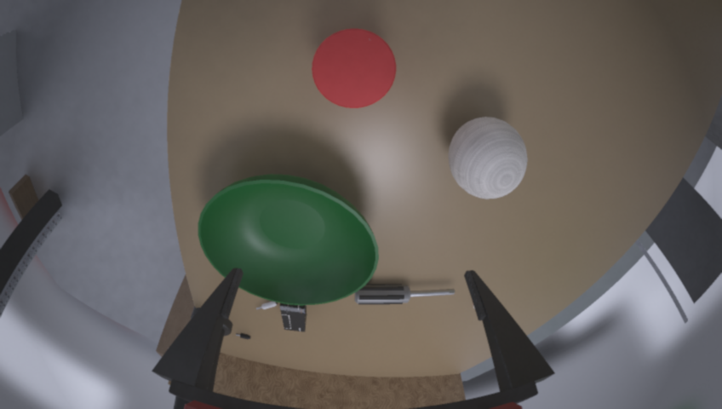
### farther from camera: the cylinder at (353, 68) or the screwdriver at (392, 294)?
the screwdriver

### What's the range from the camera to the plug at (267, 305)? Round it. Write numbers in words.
thirty-seven centimetres

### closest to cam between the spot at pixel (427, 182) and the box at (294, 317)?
the spot at pixel (427, 182)

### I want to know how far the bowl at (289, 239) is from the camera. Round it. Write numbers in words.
twenty-eight centimetres

